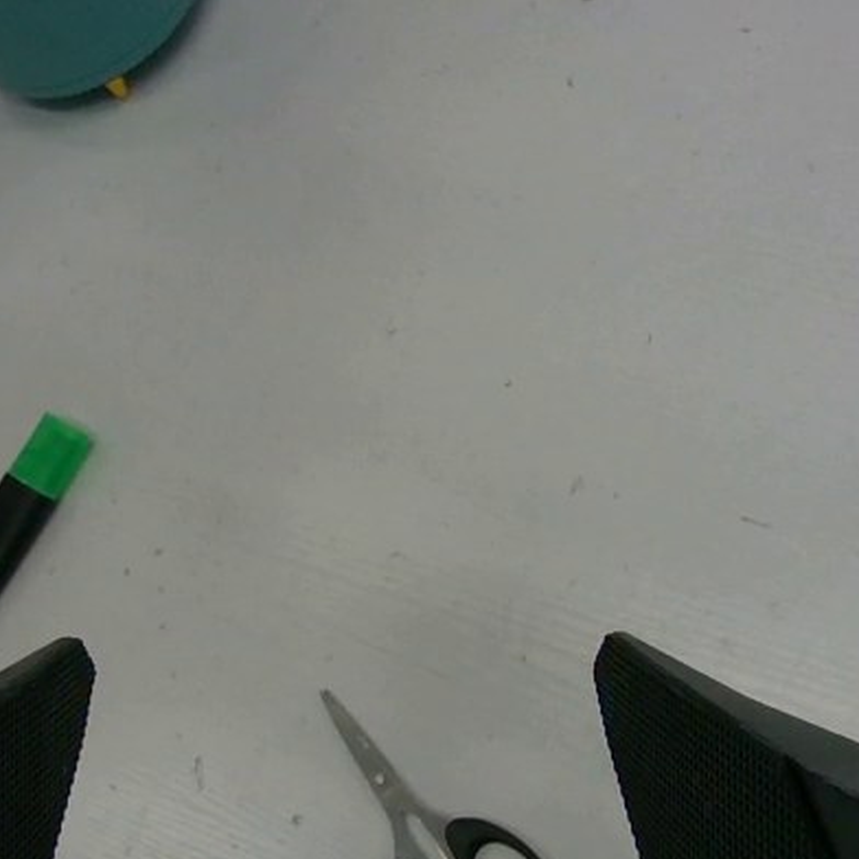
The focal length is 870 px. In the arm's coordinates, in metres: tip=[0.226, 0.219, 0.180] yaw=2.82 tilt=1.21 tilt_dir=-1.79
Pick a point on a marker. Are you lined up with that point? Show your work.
Marker: at (53, 456)
Going straight down, the gripper lands at: (484, 734)
Error right in the picture ≈ -0.175 m
Error up in the picture ≈ 0.121 m
Picture right, in the arm's axes = (cos(yaw), sin(yaw)) = (cos(2.82), sin(2.82)) = (-0.949, 0.316)
Picture up, in the arm's axes = (-sin(yaw), cos(yaw)) = (-0.316, -0.949)
Move = error right · picture right + error up · picture up = -0.175 · (-0.949, 0.316) + 0.121 · (-0.316, -0.949) = (0.128, -0.170) m
New position = tip + move = (0.226, 0.219) + (0.128, -0.170) = (0.354, 0.049) m
Distance to move = √(0.128² + (-0.170)²) = 0.213 m
Lined up (within 0.02 m)? 0.213 ≥ 0.02, so no
